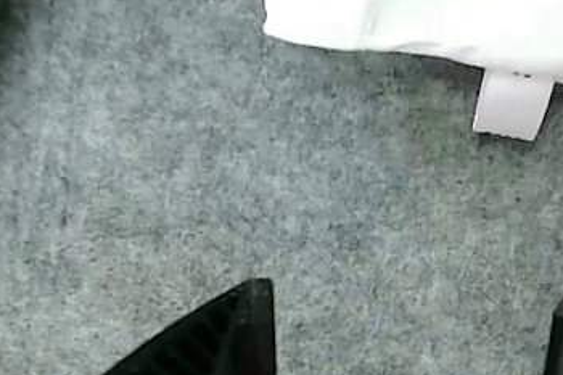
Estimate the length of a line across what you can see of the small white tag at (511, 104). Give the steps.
Real span ≈ 1.5 cm
Opposite edges: (478, 99), (546, 111)
Apparent span = √((546 − 478)² + (111 − 99)²) = 69 px
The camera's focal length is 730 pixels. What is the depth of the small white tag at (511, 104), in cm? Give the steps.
Distance from the camera = focal length × real span ÷ apparent span = 730 × 1.5 ÷ 69 = 15.9 cm
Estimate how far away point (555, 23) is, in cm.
14.1
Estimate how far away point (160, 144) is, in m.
0.18
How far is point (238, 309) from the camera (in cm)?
12.1
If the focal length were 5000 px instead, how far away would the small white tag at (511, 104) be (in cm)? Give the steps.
Distance from the camera = focal length × real span ÷ apparent span = 5000 × 1.5 ÷ 69 = 108.7 cm
